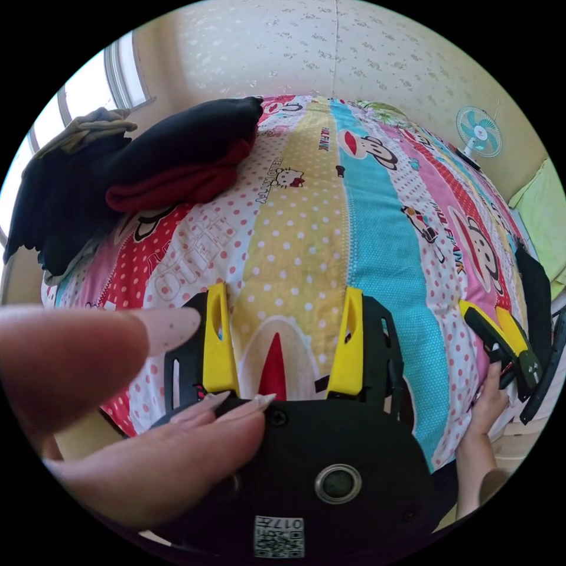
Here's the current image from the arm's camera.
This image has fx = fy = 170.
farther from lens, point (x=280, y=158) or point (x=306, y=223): point (x=280, y=158)
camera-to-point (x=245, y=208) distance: 20 centimetres
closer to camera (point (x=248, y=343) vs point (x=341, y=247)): point (x=248, y=343)
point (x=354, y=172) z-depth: 25 centimetres
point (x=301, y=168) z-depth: 24 centimetres
